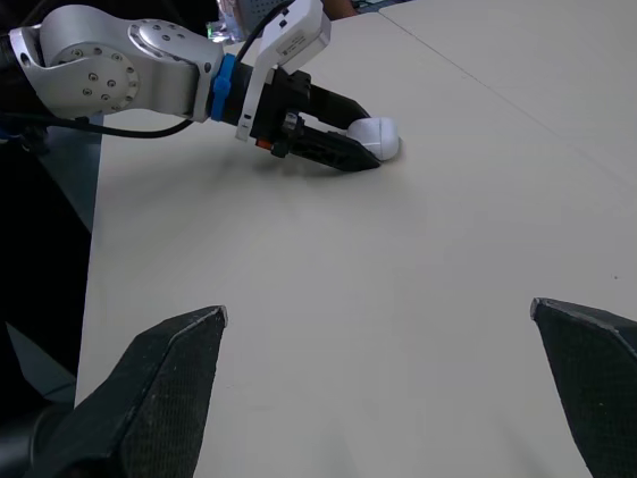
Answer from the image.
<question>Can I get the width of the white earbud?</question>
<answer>The physical width of the white earbud comes out to 4 cm.</answer>
